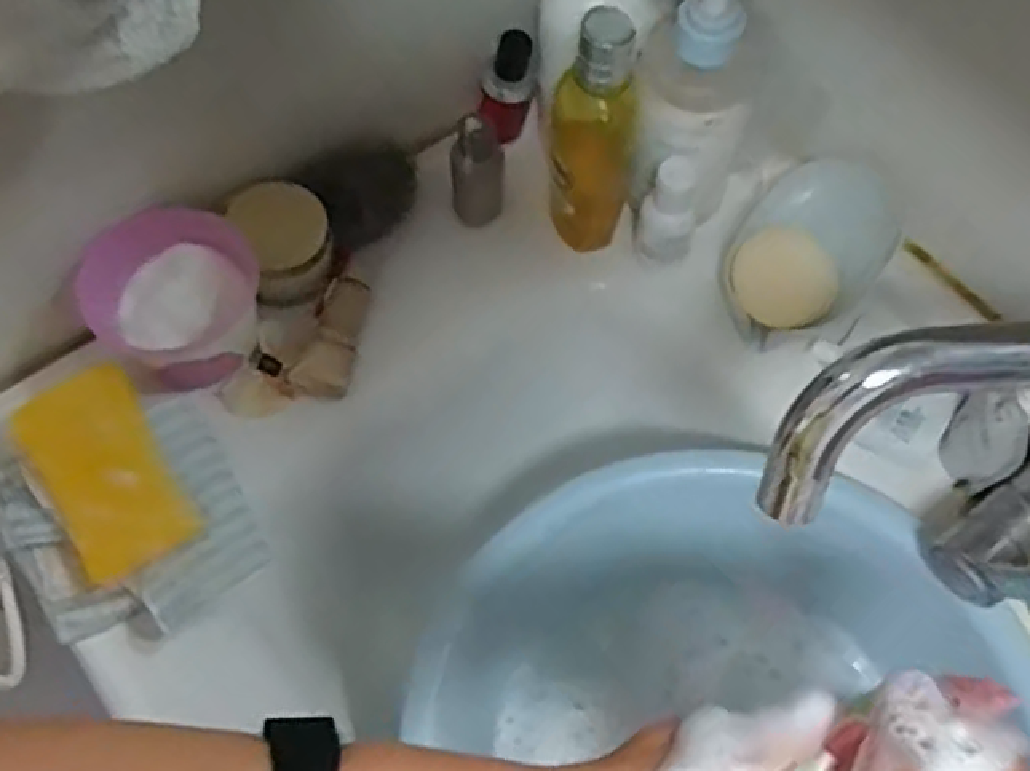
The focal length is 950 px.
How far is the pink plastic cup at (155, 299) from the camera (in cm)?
52.8
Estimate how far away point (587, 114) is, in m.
0.508
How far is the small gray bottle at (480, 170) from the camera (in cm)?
56.2
